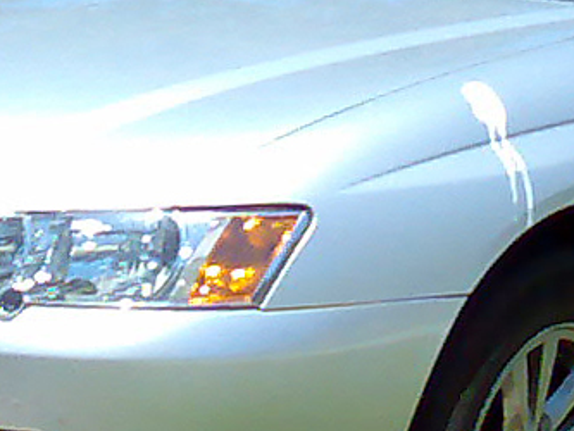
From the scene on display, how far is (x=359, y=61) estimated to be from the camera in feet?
13.5

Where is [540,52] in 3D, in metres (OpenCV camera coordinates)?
(0.44, -0.28, 4.30)

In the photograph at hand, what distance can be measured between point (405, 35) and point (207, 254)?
800mm

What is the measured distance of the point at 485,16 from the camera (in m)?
4.50

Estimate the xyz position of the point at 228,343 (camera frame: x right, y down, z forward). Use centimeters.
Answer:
(-9, 19, 366)

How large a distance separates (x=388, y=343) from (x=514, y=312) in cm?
32

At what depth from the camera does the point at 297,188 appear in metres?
3.74

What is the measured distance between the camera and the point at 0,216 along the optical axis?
3.70 m

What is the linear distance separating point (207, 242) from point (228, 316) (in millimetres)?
116

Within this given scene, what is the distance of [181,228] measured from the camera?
3699 mm

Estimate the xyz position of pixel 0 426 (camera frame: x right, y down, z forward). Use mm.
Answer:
(-418, 309, 3665)

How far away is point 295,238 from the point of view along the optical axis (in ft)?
12.2

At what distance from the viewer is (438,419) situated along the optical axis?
394 cm

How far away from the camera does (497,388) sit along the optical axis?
407cm

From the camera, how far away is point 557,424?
14.0 feet
